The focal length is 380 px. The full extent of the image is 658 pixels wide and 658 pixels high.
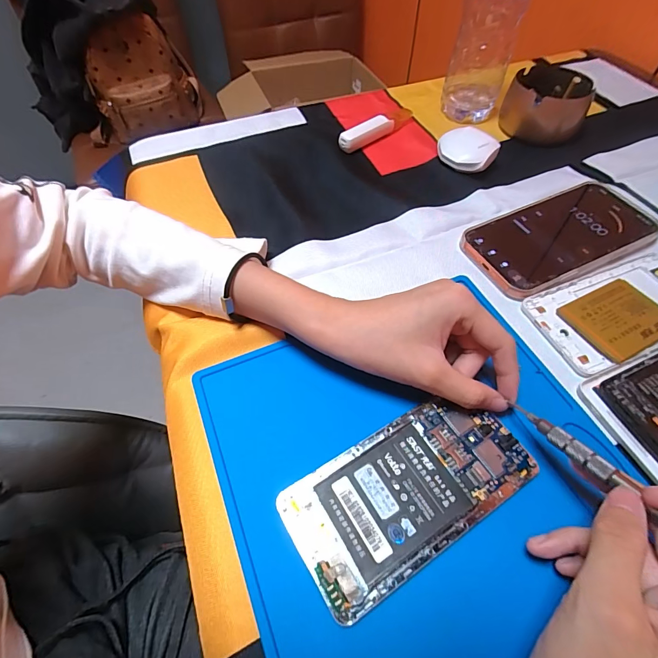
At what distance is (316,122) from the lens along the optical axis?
1.524ft

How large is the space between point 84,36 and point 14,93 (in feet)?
1.64

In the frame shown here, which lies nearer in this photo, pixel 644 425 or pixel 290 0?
pixel 644 425

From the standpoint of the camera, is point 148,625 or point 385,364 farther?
point 148,625

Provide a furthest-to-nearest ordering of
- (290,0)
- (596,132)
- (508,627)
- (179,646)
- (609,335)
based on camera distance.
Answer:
(290,0)
(596,132)
(179,646)
(609,335)
(508,627)

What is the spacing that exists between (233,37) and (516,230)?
1.14 meters

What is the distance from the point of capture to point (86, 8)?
740 millimetres

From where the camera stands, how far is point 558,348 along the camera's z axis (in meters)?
0.28

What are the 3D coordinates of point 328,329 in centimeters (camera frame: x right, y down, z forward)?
(0.0, 0.0, 23.4)

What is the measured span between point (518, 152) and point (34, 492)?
65.6cm

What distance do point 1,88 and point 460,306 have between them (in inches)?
58.93

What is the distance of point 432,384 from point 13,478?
45.7cm

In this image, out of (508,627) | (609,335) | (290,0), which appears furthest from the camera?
(290,0)

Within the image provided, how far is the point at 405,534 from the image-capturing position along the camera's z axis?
8.15 inches

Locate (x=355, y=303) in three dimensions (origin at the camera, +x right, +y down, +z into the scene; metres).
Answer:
(0.017, -0.016, 0.250)

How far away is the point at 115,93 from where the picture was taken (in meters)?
0.88

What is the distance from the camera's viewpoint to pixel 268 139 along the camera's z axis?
0.45 m

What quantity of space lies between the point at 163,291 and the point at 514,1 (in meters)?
0.43

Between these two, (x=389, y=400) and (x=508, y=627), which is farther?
(x=389, y=400)

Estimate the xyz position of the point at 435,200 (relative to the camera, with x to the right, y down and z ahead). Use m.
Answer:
(0.103, -0.125, 0.370)

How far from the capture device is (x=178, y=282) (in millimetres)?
274

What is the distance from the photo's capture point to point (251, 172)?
15.94 inches

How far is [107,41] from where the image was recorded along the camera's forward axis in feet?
2.69
